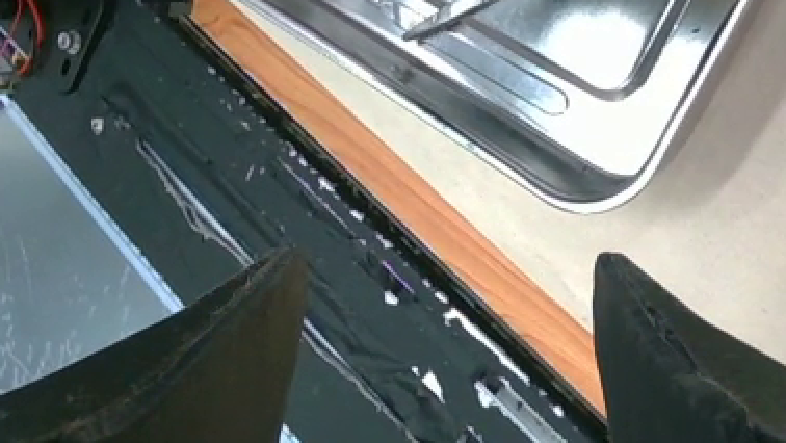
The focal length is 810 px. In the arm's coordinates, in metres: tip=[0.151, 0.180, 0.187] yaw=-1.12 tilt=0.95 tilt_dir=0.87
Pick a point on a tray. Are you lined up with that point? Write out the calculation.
Tray: pixel (572, 84)
Where the gripper would land if lowered straight down: (692, 209)
Offset right in the image ≈ -0.048 m
Offset up in the image ≈ 0.048 m
Image right, in the arm's axes = (cos(yaw), sin(yaw)) = (cos(-1.12), sin(-1.12)) = (0.436, -0.900)
Image up, in the arm's axes = (-sin(yaw), cos(yaw)) = (0.900, 0.436)
Move = offset right × image right + offset up × image up = -0.048 × (0.436, -0.900) + 0.048 × (0.900, 0.436) = (0.022, 0.064) m
Goal = tip + move = (0.151, 0.180) + (0.022, 0.064) = (0.173, 0.244) m
Length of the move = √(0.022² + 0.064²) = 0.068 m
Lined up (within 0.02 m)? 0.068 ≥ 0.02, so no
